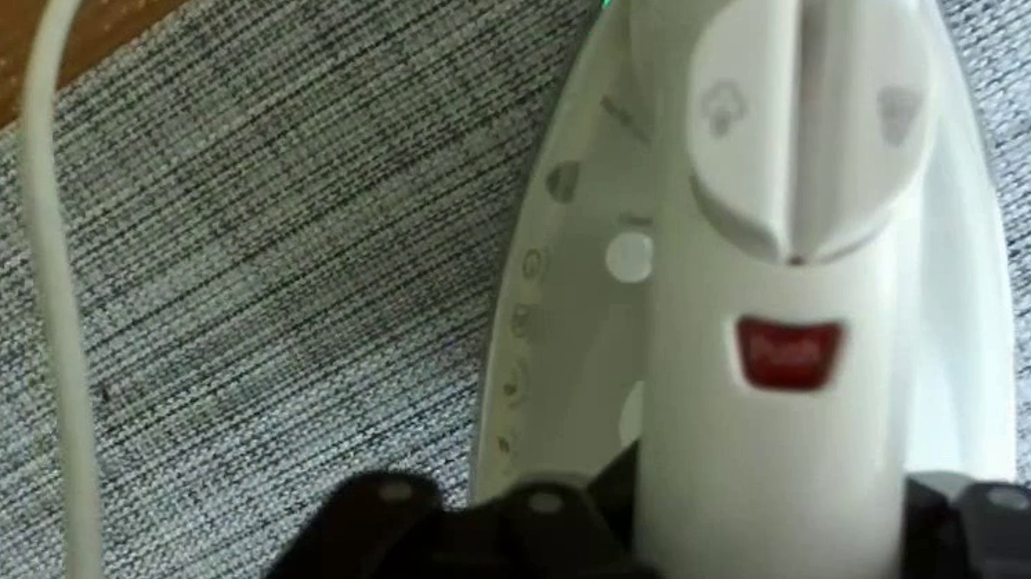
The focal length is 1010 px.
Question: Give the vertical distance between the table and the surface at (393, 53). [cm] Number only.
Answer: 0.0

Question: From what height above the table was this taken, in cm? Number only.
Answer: 26.3

